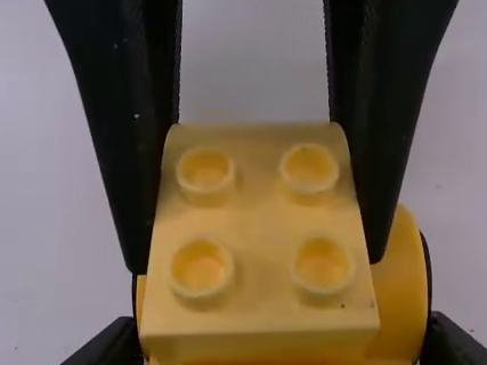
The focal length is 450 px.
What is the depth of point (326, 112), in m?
0.147
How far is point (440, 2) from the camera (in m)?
0.062
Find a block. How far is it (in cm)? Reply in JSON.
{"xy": [259, 280], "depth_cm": 6.4}
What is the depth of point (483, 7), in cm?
17.9
